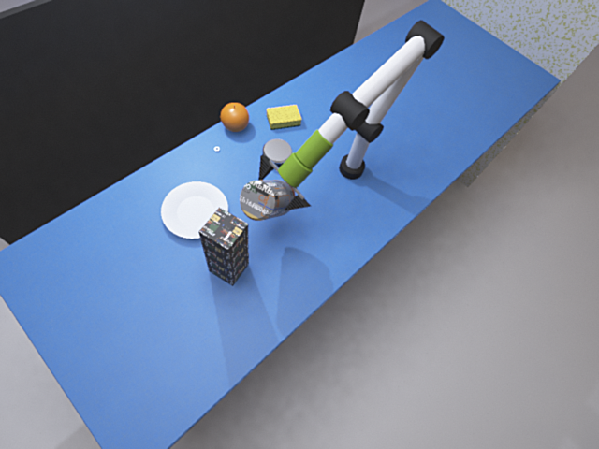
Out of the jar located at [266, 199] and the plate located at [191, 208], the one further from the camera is the plate.
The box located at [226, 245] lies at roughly 29.1 inches from the camera.
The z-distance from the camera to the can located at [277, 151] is 42.7 inches.
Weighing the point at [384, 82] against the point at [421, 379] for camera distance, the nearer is the point at [384, 82].
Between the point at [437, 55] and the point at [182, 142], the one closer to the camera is the point at [437, 55].
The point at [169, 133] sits 60.8 inches from the camera.
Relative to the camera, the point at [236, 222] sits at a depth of 30.1 inches.
